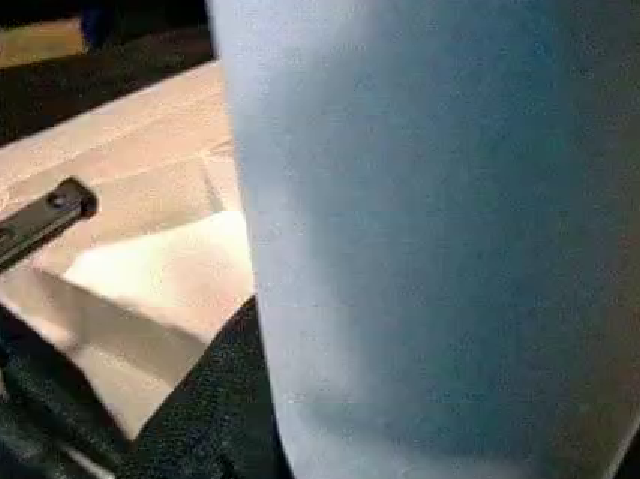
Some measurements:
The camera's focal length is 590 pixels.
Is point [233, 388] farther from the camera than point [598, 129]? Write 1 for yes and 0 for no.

1

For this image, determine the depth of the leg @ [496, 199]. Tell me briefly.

Close to 4.3 cm.

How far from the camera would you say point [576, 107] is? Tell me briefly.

3.9 cm, roughly.

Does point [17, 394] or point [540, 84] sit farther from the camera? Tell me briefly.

Point [17, 394], by depth.

